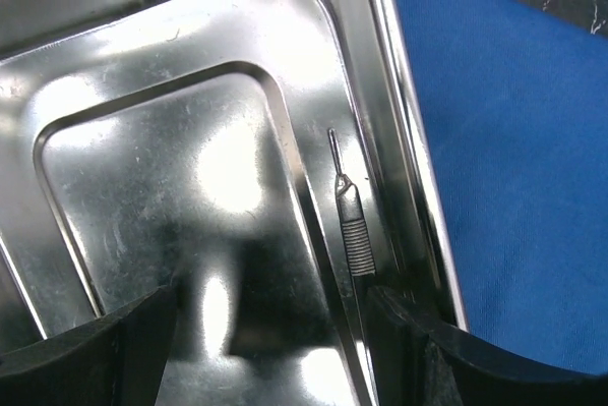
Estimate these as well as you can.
Prompt: I need to center on the blue cloth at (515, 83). Shift left or right?
Response: Right.

Prompt: What advance is still needed to bring the fingertips level with the blue cloth? Use cm.
Response: Approximately 4.6cm.

